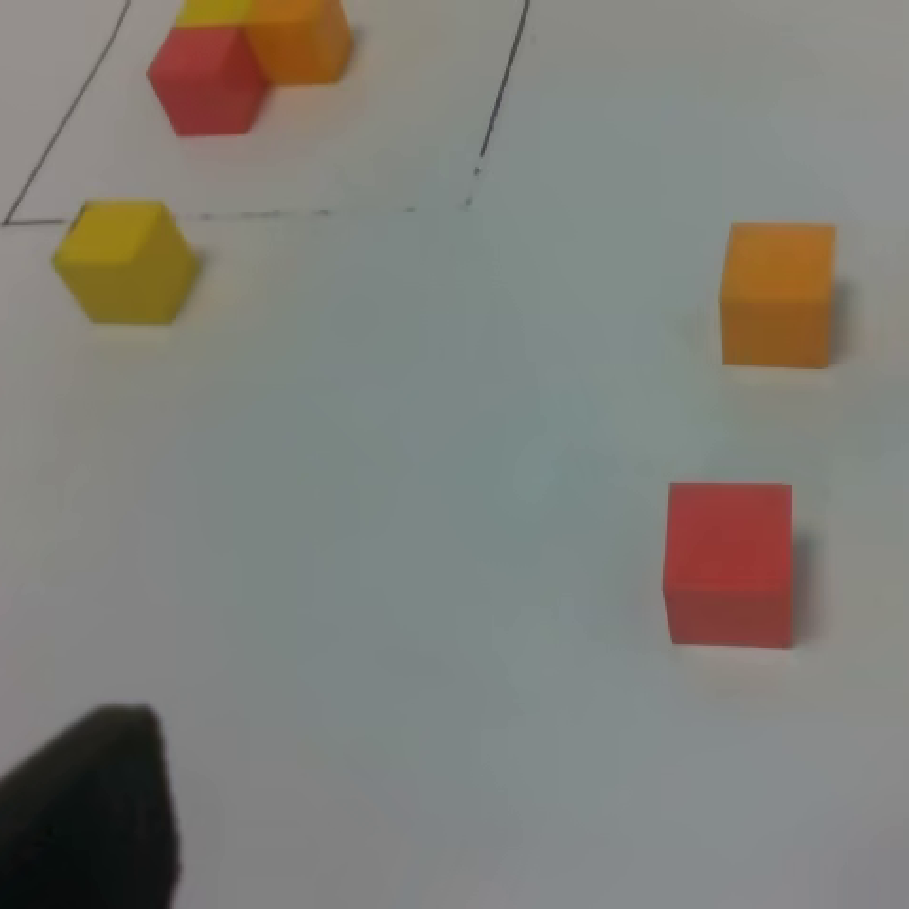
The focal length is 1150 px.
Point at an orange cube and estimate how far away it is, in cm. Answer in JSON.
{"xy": [781, 292], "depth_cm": 42.9}
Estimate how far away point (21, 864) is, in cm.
8.9
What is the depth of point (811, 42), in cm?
58.3
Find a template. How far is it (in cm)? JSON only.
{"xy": [379, 142], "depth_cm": 58.9}
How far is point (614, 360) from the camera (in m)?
0.476
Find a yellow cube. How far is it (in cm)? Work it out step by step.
Position in the image: (125, 258)
Edge pixels: (53, 263), (197, 263)
Size in pixels = 197 - 53 = 144 px
Actual size ≈ 6.2 cm
Depth = focal length · actual size / size in pixels = 1150 · 6.2 / 144 = 49.5 cm
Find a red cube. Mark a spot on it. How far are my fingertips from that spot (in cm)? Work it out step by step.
Where the fingertips would meet: at (567, 743), depth ≈ 12.0 cm
Red cube: at (730, 561), depth ≈ 36.6 cm
Ahead = object depth - fingertip depth = 36.6 - 12.0 = 24.6 cm
Right of the fingertips ≈ 5.6 cm
Down from the fingertips ≈ 0.4 cm
Straight-line distance = √(ahead² + right² + down²) = √(24.6² + 5.6² + 0.4²) = 25.2 cm
